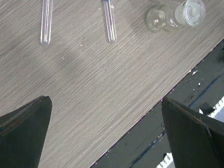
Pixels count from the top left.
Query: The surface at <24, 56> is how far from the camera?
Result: 26.8 centimetres
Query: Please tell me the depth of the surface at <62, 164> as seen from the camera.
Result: 31.7 centimetres
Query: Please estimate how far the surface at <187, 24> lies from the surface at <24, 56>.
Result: 23.2 centimetres
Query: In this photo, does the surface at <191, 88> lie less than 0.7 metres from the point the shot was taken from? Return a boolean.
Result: true
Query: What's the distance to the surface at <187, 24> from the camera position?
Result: 26.0 centimetres
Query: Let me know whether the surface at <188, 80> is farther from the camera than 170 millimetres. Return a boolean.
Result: true
